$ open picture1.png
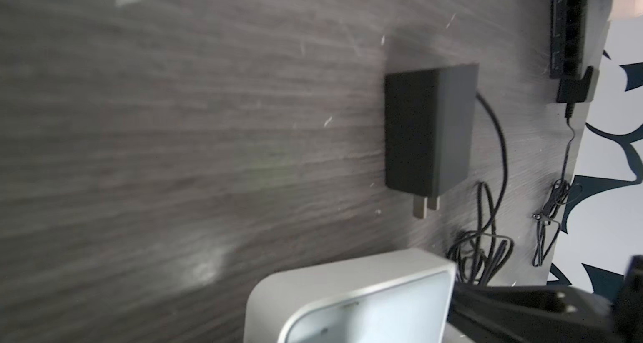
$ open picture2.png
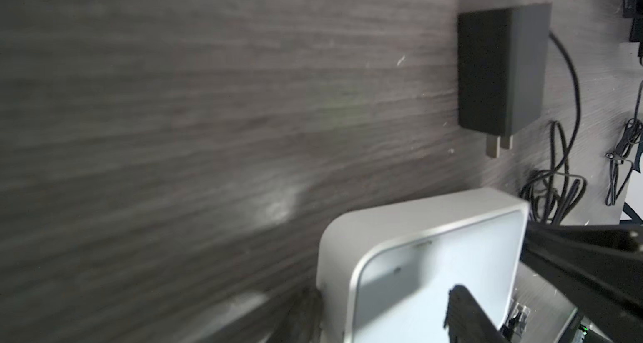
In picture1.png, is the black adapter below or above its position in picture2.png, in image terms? below
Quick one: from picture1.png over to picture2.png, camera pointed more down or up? down
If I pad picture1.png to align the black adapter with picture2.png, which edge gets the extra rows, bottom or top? bottom
